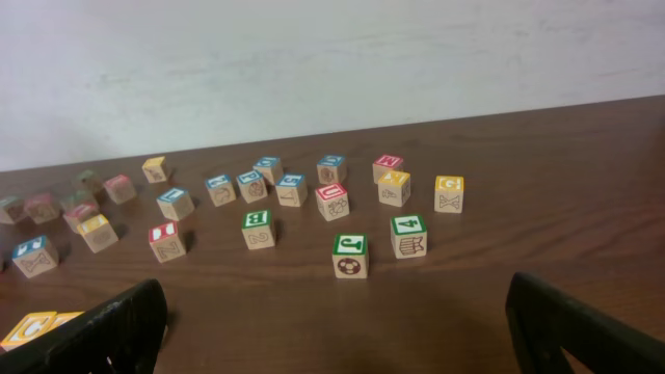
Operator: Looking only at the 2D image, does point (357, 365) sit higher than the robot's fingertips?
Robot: No.
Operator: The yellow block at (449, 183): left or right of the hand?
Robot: Right!
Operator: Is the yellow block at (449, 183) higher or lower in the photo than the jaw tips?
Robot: In the photo, the yellow block at (449, 183) appears higher than the jaw tips.
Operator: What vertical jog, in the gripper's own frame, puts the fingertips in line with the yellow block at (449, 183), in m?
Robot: Go 0.083 m down.
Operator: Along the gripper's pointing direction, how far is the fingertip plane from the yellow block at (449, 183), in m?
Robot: I'd say 0.273 m.
